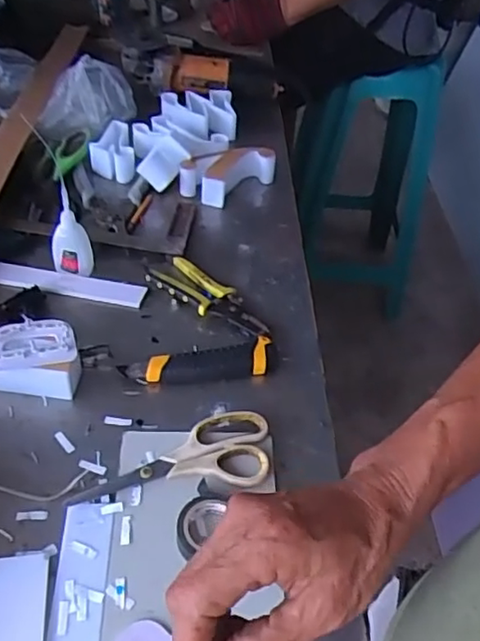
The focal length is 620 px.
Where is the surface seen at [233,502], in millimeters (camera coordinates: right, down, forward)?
(-3, 90, 303)

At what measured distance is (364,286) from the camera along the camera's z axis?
1.773m

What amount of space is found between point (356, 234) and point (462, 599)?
1777mm

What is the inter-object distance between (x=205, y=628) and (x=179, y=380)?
37.7 cm

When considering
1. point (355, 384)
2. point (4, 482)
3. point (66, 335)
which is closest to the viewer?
point (4, 482)

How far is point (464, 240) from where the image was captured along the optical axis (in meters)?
2.037

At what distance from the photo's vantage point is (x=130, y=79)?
1017 millimetres

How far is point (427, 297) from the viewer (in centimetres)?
191.0

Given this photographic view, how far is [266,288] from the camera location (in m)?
0.743

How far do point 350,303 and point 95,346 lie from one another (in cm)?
115.9

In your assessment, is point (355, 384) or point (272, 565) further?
point (355, 384)

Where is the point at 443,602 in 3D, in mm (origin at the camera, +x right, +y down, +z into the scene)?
(96, 132, 285)

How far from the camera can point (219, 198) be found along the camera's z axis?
0.849 metres

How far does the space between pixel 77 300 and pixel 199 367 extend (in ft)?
0.563

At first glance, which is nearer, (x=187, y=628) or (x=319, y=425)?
(x=187, y=628)

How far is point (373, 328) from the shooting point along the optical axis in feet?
5.698

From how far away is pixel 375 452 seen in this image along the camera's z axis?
13.75 inches

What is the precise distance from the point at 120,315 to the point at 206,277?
0.361ft

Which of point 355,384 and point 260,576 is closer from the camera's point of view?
point 260,576

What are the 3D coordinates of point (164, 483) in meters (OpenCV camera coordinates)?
(-0.066, 0.142, 0.539)

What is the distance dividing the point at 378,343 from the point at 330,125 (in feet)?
1.923

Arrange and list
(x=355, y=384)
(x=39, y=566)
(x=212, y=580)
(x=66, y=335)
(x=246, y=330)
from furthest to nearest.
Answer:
1. (x=355, y=384)
2. (x=246, y=330)
3. (x=66, y=335)
4. (x=39, y=566)
5. (x=212, y=580)

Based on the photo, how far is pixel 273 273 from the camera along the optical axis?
766 mm
